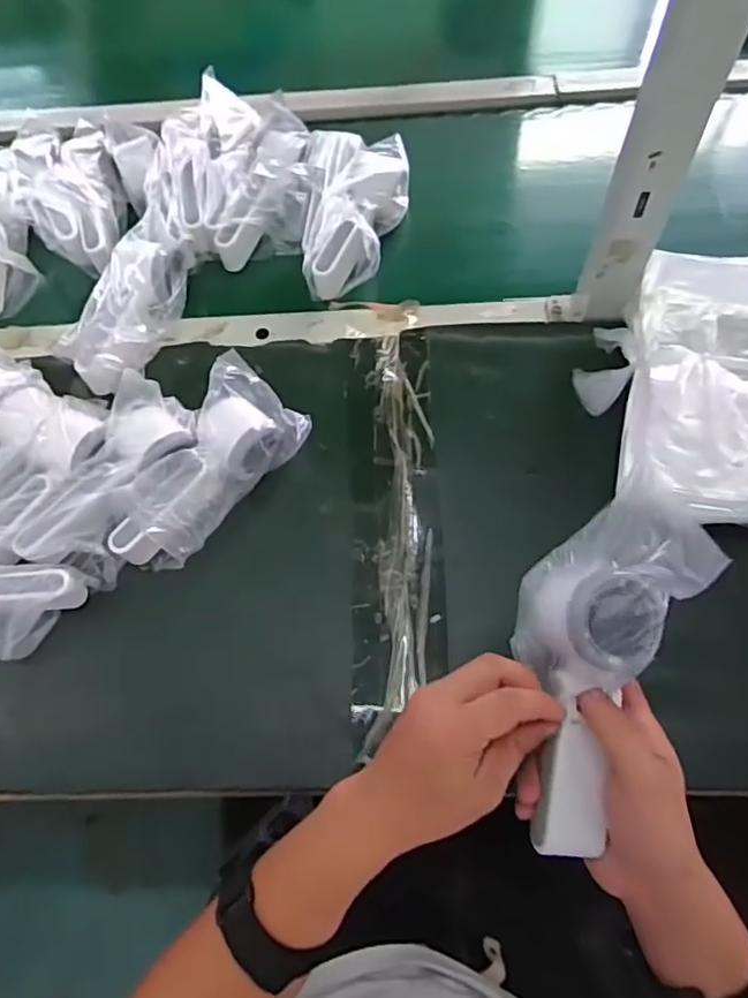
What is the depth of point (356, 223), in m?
0.620
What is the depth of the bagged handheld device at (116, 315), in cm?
62.2
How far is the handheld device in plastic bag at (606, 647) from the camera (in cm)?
38.3
